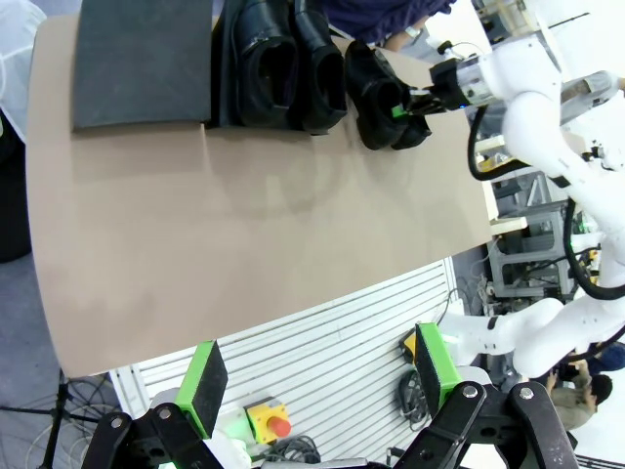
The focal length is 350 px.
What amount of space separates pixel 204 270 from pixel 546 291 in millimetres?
2844

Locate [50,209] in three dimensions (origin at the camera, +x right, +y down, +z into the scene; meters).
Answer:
(-0.384, -0.045, 0.413)

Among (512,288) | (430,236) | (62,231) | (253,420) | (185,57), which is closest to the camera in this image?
(62,231)

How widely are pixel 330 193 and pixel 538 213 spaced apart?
106.34 inches

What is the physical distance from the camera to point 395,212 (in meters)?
0.814

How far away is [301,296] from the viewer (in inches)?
25.44

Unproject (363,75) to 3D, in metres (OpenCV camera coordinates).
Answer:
(0.100, -0.332, 0.658)

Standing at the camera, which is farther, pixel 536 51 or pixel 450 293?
pixel 450 293

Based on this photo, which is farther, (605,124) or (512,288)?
(605,124)

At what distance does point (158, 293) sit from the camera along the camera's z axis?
0.500m

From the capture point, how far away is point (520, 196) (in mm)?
3286

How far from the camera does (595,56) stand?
2.776 m

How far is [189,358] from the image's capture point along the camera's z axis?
65.0 cm

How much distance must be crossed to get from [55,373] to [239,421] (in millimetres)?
945

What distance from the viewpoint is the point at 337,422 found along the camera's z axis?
828 mm

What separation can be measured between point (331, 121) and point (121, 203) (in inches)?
14.01

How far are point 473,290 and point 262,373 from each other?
2.344 meters

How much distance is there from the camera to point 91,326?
0.435 meters

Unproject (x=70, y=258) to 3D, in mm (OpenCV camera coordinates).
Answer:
(-352, 26, 427)

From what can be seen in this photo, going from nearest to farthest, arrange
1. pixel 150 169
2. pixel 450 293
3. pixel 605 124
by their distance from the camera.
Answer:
pixel 150 169, pixel 450 293, pixel 605 124

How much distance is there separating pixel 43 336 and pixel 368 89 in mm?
1394

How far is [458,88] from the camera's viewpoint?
0.558 meters

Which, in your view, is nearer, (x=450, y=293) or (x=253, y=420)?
(x=253, y=420)
